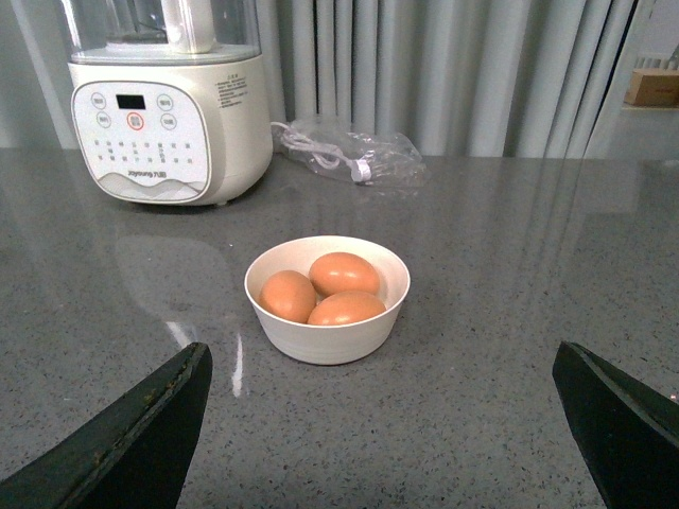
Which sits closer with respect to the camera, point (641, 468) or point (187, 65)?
point (641, 468)

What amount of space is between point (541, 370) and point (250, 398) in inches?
7.82

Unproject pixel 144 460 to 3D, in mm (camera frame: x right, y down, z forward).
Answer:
(-34, 35, 73)

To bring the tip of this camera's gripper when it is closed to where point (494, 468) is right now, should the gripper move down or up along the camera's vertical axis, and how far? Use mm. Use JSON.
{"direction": "down", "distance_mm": 92}

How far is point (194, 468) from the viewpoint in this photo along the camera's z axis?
0.230 m

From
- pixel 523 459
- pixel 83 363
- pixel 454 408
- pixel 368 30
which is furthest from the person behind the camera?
pixel 368 30

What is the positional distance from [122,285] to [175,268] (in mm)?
49

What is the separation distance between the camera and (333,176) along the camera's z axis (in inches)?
24.68

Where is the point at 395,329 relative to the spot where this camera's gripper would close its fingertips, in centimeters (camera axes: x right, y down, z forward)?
(3.5, 3.2, 23.0)

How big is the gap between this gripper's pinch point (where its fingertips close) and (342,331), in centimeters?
16.7

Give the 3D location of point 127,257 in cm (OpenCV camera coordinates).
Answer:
(-21.7, -0.3, 42.8)

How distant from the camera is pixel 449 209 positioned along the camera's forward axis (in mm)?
531

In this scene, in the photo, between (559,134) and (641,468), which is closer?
(641,468)

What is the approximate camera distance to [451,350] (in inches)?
12.17

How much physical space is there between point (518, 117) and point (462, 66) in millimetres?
135

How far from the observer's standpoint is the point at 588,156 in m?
0.719

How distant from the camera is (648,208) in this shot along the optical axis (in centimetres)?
53.3

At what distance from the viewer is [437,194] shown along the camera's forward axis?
1.881 ft

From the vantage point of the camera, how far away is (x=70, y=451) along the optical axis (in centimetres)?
6.5

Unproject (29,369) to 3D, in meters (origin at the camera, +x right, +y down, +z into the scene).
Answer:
(-0.218, 0.077, 0.293)

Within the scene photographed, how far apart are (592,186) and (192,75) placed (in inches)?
21.47

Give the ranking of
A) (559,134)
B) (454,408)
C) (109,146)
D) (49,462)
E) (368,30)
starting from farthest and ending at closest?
(559,134) → (368,30) → (109,146) → (454,408) → (49,462)

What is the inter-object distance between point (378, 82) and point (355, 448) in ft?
1.921

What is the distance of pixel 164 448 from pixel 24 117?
91.1cm

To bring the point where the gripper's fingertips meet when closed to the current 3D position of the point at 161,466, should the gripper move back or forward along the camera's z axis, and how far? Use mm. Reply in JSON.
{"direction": "back", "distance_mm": 22}

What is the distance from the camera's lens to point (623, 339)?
318 millimetres

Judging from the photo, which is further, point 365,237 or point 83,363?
point 365,237
